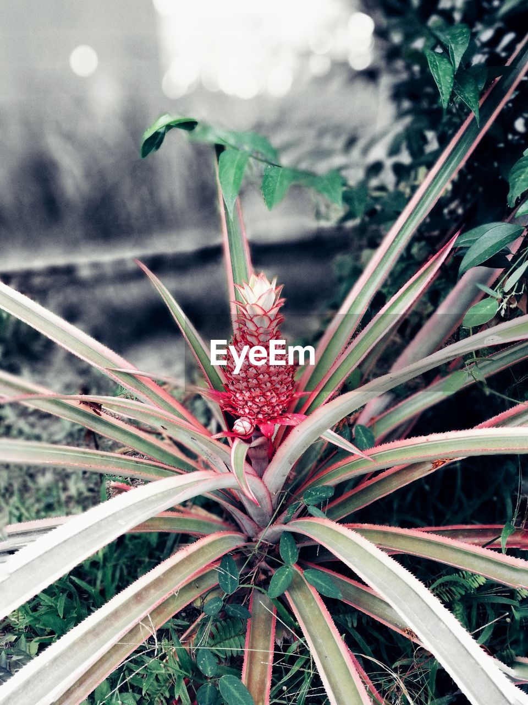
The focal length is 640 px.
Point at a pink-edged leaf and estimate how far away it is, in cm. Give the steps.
Location: (377, 329)
Edge pixels: (306, 411), (455, 236)
Apparent span = √((455 − 306)² + (411 − 236)²) = 230 px
Real span ≈ 25.9 cm
Distance = focal length × real span / apparent span = 640 × 25.9 / 230 = 72.1 cm
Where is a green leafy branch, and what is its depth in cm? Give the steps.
Location: (241, 159)
Edge pixels: (149, 127), (342, 198)
Apparent span = √((342 − 149)² + (198 − 127)²) = 206 px
Real span ≈ 20.7 cm
Distance = focal length × real span / apparent span = 640 × 20.7 / 206 = 64.3 cm
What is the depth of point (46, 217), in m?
1.043
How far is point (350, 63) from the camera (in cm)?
95.9
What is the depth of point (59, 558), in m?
0.499
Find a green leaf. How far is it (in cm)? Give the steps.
Location: (188, 332)
Edge pixels: (137, 260), (221, 388)
Apparent span = √((221 − 137)² + (388 − 260)²) = 153 px
Real span ≈ 18.0 cm
Distance = focal length × real span / apparent span = 640 × 18.0 / 153 = 75.3 cm
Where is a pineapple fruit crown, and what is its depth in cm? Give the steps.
Location: (258, 363)
Edge pixels: (258, 274), (259, 430)
Apparent span = √((259 − 258)² + (430 − 274)²) = 156 px
Real span ≈ 16.0 cm
Distance = focal length × real span / apparent span = 640 × 16.0 / 156 = 65.6 cm
